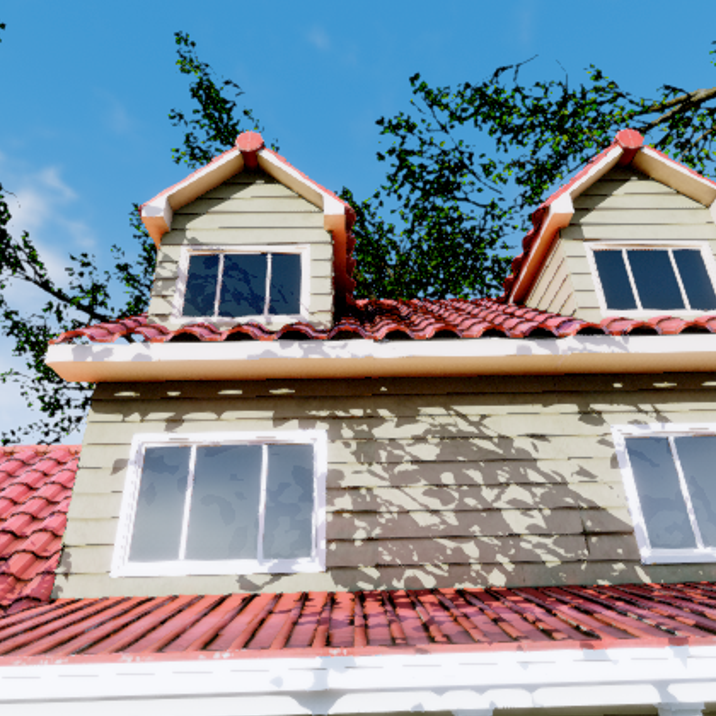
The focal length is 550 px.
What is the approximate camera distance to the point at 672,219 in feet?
23.0

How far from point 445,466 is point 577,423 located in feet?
4.92

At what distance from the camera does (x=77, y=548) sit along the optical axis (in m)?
5.17

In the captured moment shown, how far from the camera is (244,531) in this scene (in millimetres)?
5290

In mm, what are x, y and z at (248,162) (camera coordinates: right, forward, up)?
(-1446, 7262, 2565)

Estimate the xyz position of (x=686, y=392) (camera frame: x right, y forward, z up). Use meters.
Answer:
(3.60, 5.93, -0.39)

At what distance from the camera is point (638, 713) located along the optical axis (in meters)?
4.56

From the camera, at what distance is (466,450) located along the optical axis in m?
5.61

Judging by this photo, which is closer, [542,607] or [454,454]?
[542,607]

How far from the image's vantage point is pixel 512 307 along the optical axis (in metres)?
8.08

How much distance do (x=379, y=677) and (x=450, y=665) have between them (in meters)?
0.40

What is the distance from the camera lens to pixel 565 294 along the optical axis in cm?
673

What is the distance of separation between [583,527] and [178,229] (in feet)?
18.9

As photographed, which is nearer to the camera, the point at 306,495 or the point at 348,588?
the point at 348,588

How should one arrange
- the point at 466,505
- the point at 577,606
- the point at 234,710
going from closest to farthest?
the point at 234,710, the point at 577,606, the point at 466,505

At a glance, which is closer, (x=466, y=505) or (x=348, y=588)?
(x=348, y=588)

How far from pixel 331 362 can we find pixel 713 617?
3.75 meters

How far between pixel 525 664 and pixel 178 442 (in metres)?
3.96

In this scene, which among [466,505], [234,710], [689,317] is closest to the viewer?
[234,710]

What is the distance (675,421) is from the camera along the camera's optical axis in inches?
227

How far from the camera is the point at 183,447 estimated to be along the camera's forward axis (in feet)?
18.6

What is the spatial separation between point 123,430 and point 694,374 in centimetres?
623

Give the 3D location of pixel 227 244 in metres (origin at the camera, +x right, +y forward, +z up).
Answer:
(-1.61, 6.80, 1.40)
